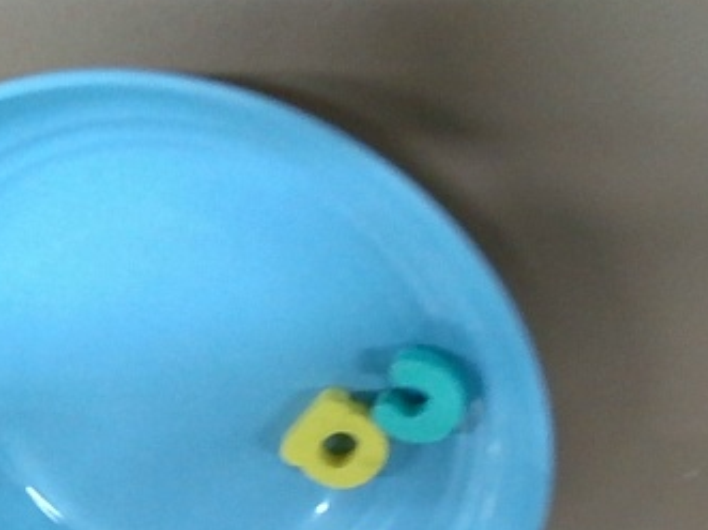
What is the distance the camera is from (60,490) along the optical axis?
237 mm

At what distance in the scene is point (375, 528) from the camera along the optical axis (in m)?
0.23

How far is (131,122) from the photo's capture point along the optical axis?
0.19m

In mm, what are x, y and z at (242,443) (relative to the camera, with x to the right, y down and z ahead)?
(-31, 50, 227)

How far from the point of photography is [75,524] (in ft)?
0.79

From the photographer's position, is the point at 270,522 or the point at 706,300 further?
the point at 270,522

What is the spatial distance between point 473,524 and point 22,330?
132mm

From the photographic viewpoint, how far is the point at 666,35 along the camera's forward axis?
0.19m

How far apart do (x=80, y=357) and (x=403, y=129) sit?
0.10m

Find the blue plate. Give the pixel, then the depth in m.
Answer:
(1, 325), 0.219 m

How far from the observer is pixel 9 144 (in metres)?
0.20

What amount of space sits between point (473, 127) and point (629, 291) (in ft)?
0.18

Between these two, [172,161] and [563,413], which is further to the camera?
[563,413]

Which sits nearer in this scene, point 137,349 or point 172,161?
point 172,161

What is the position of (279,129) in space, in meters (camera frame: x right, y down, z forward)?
(-0.016, -0.029, 0.181)

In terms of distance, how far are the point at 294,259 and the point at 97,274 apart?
0.05 metres

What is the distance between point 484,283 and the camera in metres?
0.18

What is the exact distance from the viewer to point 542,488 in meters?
0.20
